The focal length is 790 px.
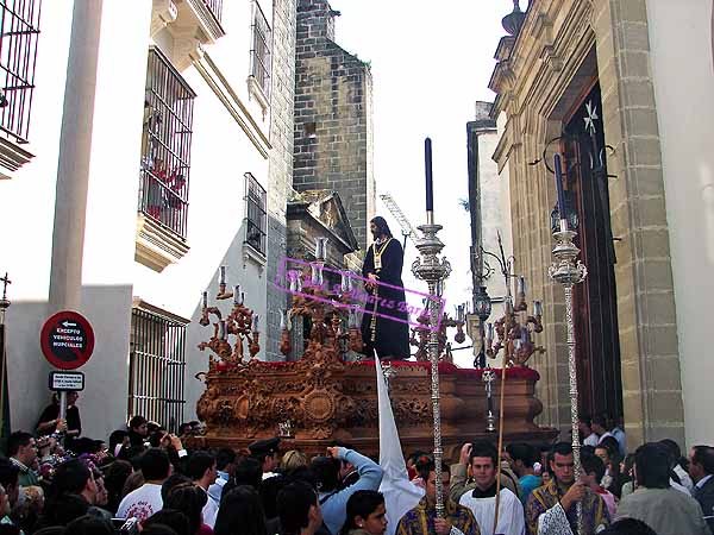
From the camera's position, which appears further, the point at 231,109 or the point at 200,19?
the point at 231,109

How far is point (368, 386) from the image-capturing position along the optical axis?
758 cm

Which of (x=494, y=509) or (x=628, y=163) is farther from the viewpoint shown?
(x=628, y=163)

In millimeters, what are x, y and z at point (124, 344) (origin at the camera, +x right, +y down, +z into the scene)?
(-2717, 896, 9234)

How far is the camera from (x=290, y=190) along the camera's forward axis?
20.5 m

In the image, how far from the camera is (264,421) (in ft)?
24.8

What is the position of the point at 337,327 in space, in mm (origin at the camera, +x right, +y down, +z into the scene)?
(-188, 575, 7562)

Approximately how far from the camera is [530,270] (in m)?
13.6

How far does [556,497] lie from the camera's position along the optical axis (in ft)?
13.4

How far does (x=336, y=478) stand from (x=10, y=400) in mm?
4350

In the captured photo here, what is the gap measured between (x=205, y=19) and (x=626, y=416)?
8.45 metres

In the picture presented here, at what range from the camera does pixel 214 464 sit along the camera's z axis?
4332 mm

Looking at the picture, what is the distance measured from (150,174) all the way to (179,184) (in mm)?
1202

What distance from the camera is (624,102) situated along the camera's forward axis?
8.37 m

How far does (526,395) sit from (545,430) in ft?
1.29

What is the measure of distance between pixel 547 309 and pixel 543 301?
11.5 inches

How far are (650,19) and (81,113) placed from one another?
620 cm

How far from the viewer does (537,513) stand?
13.4 feet

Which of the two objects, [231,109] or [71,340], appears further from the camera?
[231,109]

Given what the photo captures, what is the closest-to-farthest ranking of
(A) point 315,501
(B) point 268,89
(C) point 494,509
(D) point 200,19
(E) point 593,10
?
(A) point 315,501
(C) point 494,509
(E) point 593,10
(D) point 200,19
(B) point 268,89

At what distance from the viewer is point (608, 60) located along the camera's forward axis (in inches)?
341

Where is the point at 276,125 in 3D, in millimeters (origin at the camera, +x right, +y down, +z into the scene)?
(-1892, -3349, 18625)

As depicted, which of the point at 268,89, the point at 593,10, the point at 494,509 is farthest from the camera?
the point at 268,89
